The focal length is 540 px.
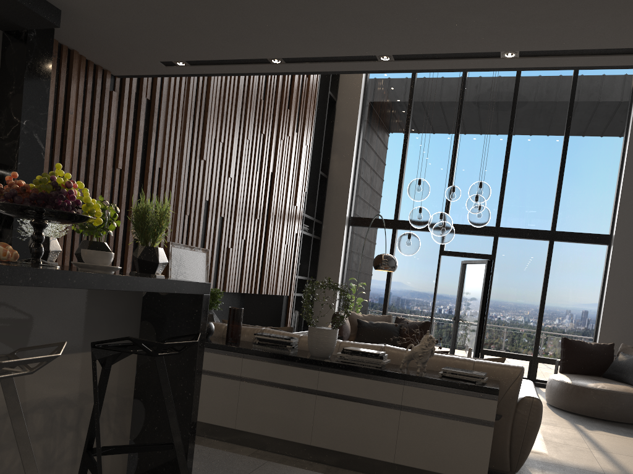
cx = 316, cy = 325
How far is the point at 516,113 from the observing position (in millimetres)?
8914

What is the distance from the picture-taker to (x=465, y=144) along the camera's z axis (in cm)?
919

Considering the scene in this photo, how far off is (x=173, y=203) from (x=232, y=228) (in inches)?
48.3

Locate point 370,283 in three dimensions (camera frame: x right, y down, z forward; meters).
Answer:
(0.98, -0.75, 9.79)

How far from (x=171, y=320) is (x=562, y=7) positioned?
235cm

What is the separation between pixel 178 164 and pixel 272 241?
2.41 metres

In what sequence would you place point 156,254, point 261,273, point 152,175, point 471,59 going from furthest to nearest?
point 261,273, point 152,175, point 471,59, point 156,254

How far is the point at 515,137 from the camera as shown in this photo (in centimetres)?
893

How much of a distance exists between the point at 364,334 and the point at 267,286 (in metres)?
1.57

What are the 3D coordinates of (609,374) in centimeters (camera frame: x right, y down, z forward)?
(389, 66, 717)

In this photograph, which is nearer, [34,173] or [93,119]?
[34,173]

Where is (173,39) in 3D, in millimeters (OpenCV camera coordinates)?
(-910, -1820, 3441)

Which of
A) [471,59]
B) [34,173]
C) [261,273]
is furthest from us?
[261,273]

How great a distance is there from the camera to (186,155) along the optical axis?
5268 mm

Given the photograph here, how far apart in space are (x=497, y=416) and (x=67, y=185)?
2981mm

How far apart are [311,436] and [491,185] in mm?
6898

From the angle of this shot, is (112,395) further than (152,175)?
No

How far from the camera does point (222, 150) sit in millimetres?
5891

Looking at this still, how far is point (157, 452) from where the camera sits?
233 centimetres

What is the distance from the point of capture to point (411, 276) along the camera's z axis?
955 cm

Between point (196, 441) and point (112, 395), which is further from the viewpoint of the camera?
point (196, 441)

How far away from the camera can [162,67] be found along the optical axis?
395 centimetres

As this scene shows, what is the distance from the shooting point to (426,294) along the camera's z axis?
373 inches
